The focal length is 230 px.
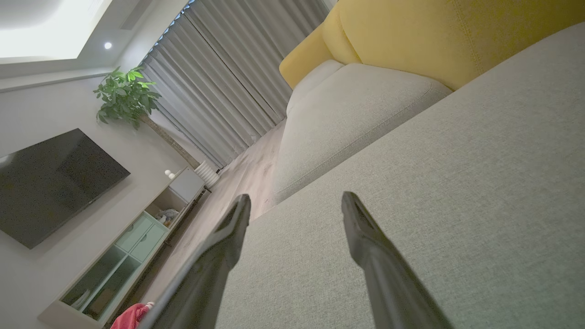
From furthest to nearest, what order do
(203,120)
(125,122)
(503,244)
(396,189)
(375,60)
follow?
(203,120)
(125,122)
(375,60)
(396,189)
(503,244)

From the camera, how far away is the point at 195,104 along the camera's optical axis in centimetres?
365.7

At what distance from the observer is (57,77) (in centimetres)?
251.1

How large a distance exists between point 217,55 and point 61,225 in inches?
110.48

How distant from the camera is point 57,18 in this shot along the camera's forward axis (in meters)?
2.15

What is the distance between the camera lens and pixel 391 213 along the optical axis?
0.26 meters

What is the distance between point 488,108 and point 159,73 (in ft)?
13.88

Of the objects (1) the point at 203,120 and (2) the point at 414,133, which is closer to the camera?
(2) the point at 414,133

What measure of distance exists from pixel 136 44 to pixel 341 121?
395.7cm

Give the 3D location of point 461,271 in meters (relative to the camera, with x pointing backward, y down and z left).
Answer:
(-0.176, 0.070, -0.134)

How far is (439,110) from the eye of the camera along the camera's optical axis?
356mm

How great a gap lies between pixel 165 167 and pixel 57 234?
152.0 centimetres

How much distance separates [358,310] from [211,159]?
4.25m

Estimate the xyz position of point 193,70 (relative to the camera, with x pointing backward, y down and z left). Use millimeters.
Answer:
(-3406, -1724, 1518)

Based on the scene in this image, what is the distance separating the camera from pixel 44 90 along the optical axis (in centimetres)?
234.6

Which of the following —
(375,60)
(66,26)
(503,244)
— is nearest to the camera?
(503,244)

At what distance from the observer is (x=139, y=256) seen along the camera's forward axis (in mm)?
2001

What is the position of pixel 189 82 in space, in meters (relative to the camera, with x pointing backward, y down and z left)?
(-3.495, -1.573, 1.612)

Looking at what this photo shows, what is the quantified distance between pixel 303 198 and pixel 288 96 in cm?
340.3

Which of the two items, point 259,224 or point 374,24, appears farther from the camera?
point 374,24

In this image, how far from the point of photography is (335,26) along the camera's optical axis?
141.7cm

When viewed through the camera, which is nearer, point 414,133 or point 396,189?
point 396,189

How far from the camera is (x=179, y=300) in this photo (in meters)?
0.06
